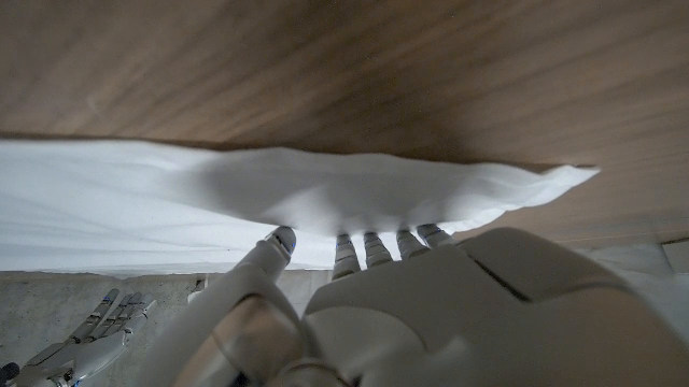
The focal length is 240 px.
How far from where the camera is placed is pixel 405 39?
4.9 centimetres

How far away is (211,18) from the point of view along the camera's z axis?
45 millimetres

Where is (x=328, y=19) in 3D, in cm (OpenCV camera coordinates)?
(-0.2, -3.1, 4.5)

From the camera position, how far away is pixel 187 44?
0.161ft

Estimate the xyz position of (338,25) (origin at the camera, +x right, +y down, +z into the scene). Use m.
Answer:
(0.000, -0.031, 0.046)

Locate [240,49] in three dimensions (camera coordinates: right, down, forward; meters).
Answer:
(-0.021, -0.029, 0.050)

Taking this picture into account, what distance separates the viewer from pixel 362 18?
0.148 feet

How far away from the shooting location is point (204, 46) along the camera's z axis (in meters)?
0.050

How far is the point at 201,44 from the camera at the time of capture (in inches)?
1.93

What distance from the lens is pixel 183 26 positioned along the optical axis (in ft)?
0.151

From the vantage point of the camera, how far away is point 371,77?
5.6 centimetres

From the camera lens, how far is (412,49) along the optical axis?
0.167ft
